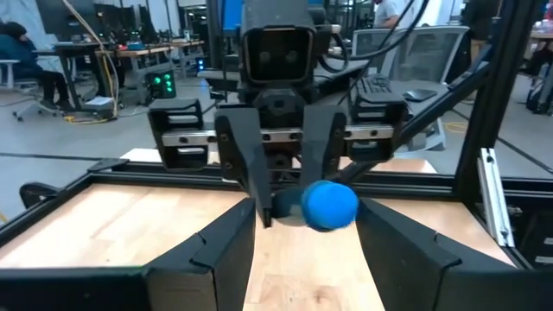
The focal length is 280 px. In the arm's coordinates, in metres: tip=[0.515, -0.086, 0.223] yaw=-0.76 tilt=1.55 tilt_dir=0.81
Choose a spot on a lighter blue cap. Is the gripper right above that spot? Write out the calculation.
Lighter blue cap: pixel (328, 204)
Where the gripper would land: (304, 207)
Error right in the image ~ 0.008 m
Error up in the image ~ -0.009 m
Image right, in the arm's axes = (cos(yaw), sin(yaw)) = (cos(-0.76), sin(-0.76)) = (0.725, -0.689)
Image up, in the arm's axes = (-sin(yaw), cos(yaw)) = (0.689, 0.725)
Move = error right * image right + error up * image up = 0.008 * (0.725, -0.689) + (-0.009) * (0.689, 0.725) = (0.000, -0.012) m
Goal = tip + move = (0.515, -0.086) + (0.000, -0.012) = (0.515, -0.098) m
Length of the move = sqrt(0.000**2 + (-0.012)**2) = 0.012 m
Lined up (within 0.02 m)? 0.012 < 0.02, so yes
